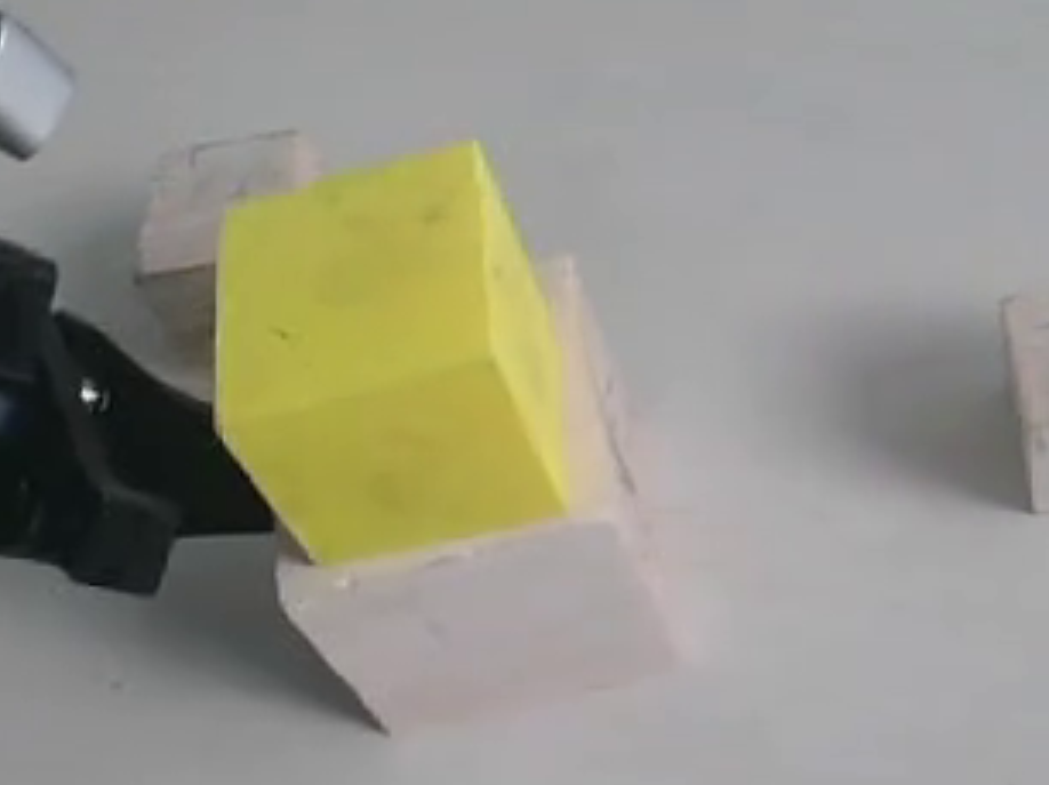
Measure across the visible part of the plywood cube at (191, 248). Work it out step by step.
Real size ≈ 6.2 cm
Edge pixels: (155, 310), (259, 136)
Size in pixels = √((259 − 155)² + (310 − 136)²) = 203 px
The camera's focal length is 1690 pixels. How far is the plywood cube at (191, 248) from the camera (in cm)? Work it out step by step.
Depth = focal length × real size ÷ size in pixels = 1690 × 6.2 ÷ 203 = 51.6 cm
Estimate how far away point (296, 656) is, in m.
0.483
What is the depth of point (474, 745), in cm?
44.7
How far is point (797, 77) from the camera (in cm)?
51.4
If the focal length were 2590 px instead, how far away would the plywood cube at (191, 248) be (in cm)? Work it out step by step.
Depth = focal length × real size ÷ size in pixels = 2590 × 6.2 ÷ 203 = 79.1 cm
